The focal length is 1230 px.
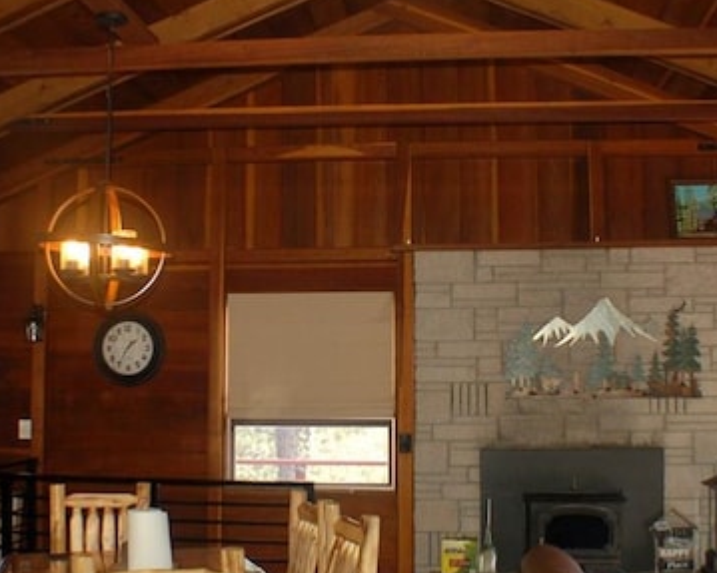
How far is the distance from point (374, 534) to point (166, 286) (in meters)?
4.89

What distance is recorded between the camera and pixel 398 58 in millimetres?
6389

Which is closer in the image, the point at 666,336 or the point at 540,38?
the point at 540,38

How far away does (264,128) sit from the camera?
8.52m

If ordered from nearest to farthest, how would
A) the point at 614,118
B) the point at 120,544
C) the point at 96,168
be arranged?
1. the point at 120,544
2. the point at 614,118
3. the point at 96,168

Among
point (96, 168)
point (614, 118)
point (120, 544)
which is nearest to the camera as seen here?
point (120, 544)

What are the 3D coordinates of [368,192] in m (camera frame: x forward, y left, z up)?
(8.62, -0.07, 0.66)

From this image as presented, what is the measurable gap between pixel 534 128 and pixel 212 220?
2.34m

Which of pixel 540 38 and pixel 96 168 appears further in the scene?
pixel 96 168

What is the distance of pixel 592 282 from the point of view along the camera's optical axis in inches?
325

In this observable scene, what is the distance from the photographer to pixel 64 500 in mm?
5896

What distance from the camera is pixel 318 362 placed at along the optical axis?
8541 millimetres

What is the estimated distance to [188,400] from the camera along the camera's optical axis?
8686 millimetres

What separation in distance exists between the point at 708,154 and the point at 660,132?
36cm

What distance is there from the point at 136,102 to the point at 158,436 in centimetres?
235

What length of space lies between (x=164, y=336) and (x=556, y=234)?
2830mm

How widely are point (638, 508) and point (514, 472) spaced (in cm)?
84

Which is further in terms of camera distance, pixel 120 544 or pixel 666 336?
pixel 666 336

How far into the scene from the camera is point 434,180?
337 inches

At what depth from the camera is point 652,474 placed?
803cm

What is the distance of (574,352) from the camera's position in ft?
26.9

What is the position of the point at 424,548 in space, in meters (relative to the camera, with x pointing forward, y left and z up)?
(8.20, -0.44, -1.74)

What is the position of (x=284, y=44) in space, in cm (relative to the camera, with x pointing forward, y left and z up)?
(642, 38, 126)
